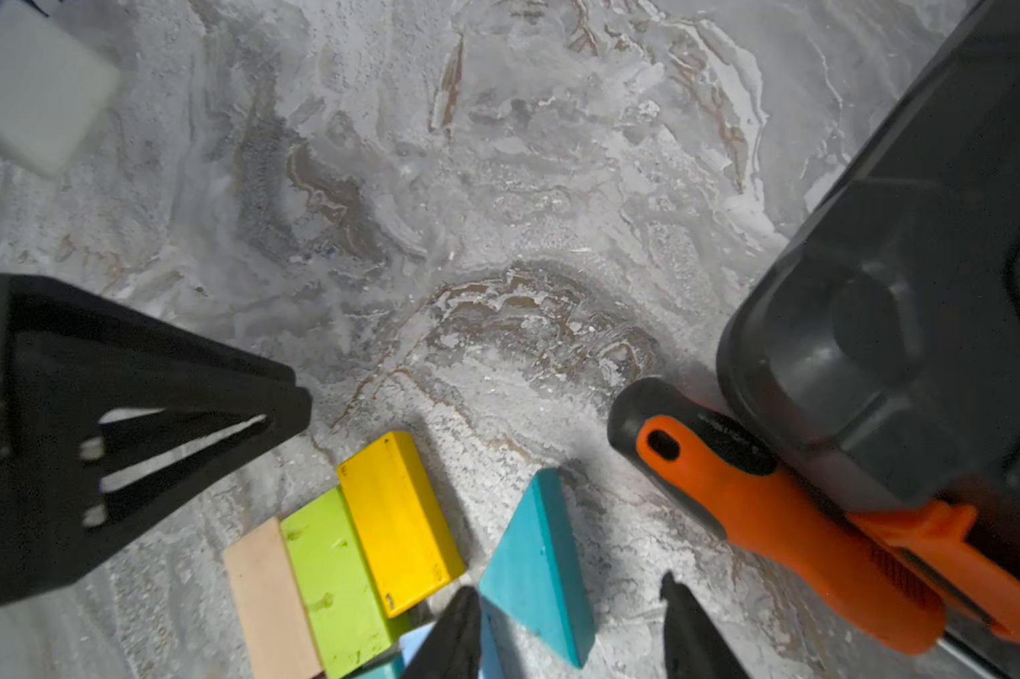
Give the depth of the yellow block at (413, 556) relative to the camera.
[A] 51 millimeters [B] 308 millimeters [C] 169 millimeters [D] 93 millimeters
[C]
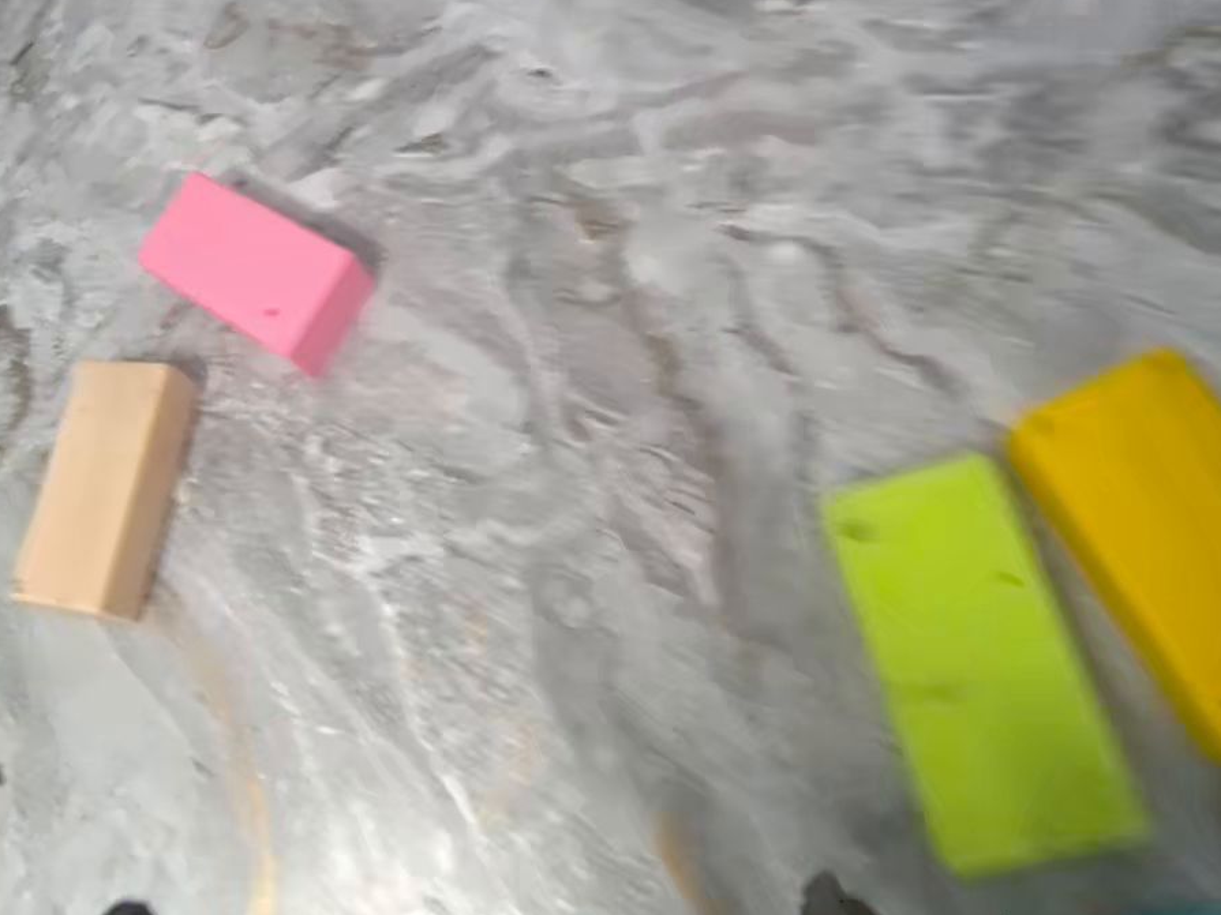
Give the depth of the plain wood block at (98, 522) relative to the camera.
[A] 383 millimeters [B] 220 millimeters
[B]
